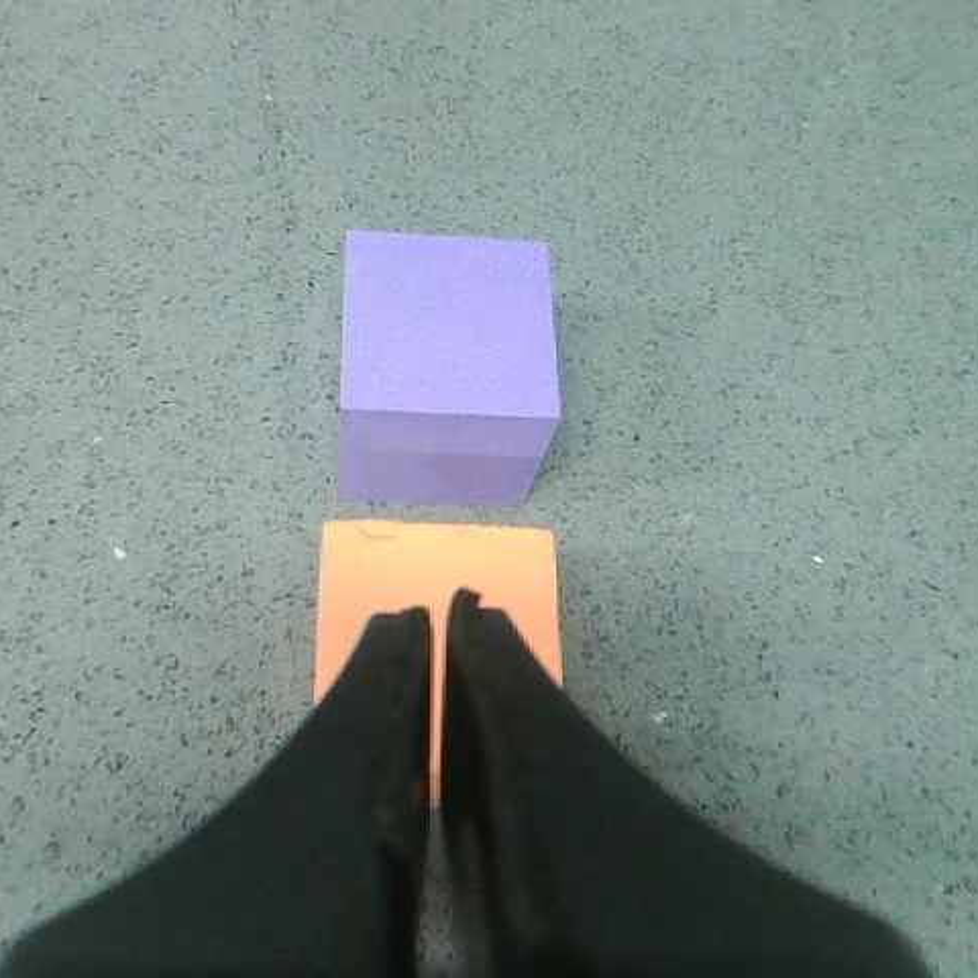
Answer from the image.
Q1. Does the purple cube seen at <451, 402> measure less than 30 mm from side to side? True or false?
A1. False

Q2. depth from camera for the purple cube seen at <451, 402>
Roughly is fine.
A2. 272 mm

